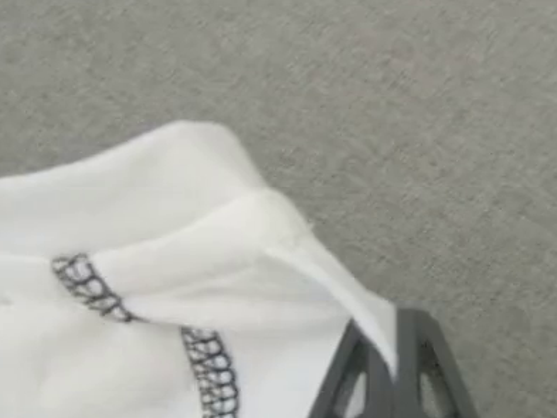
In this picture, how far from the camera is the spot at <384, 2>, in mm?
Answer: 235 mm.
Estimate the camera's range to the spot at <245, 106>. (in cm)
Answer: 21.7 cm.
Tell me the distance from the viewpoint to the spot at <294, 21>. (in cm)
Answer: 23.3 cm.
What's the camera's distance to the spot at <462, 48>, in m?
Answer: 0.220 m.
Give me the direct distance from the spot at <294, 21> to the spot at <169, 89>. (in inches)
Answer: 1.8 in.
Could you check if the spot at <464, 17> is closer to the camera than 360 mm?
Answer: Yes.
